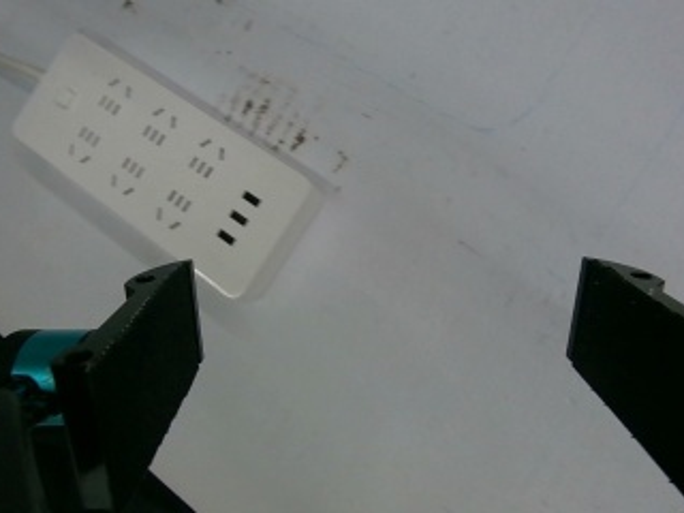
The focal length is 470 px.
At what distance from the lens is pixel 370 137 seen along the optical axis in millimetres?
299

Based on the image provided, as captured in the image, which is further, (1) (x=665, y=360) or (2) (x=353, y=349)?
(2) (x=353, y=349)

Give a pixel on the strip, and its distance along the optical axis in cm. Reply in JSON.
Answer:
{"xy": [165, 169], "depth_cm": 29.4}

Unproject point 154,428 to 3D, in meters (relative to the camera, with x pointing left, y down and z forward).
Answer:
(0.032, 0.030, 0.079)

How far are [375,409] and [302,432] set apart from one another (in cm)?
4.8

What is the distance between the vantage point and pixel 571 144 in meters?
0.275

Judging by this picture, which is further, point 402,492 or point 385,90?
point 385,90

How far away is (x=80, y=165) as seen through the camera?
1.006 ft

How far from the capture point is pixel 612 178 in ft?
0.880

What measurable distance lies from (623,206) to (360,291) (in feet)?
0.522

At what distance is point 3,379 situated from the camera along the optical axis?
0.069m

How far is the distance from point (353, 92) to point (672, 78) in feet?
0.611

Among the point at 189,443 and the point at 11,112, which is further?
the point at 11,112

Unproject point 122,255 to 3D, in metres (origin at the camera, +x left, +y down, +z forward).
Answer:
(0.155, -0.001, 0.325)

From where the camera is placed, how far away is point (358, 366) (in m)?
0.285

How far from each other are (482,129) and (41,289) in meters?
0.326

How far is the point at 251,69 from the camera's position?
0.321m

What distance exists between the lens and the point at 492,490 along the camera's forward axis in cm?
26.3
